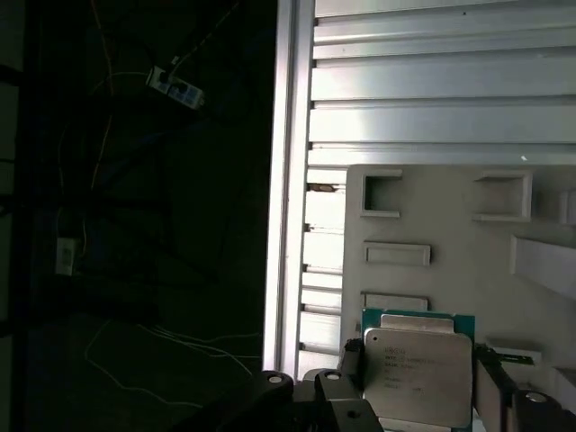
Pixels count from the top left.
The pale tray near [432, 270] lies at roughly 31.2 cm from the camera.
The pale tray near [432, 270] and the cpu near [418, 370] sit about 18.9 cm from each other.
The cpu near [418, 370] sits 14.0 cm from the camera.
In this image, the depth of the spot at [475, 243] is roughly 30.3 cm.
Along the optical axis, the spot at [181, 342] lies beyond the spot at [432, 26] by 96.7 cm.
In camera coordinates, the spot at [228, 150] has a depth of 120.2 cm.
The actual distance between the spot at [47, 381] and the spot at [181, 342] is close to 66.4 cm.
